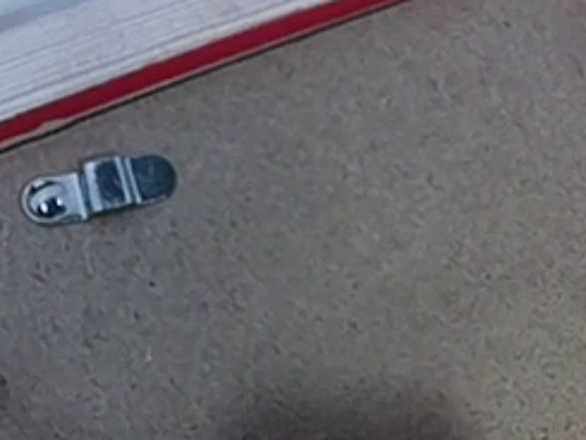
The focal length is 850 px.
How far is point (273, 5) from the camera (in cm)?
15.0
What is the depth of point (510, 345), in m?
0.130
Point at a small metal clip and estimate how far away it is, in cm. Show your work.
Pixel: (108, 185)
Endpoints: (22, 207), (172, 168)
Apparent size = √((172 − 22)² + (207 − 168)²) = 155 px
True size ≈ 2.4 cm
Distance from the camera = focal length × true size ÷ apparent size = 850 × 2.4 ÷ 155 = 13.2 cm
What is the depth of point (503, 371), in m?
0.128
